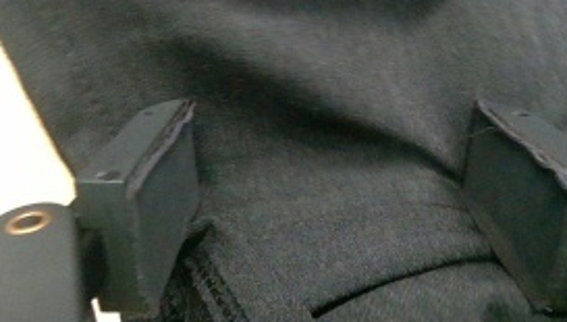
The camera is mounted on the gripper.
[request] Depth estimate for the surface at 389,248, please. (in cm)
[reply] Maybe 10.1 cm.
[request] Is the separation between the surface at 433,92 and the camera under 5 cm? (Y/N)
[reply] N
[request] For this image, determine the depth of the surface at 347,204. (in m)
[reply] The camera is 0.107 m from the surface at 347,204.
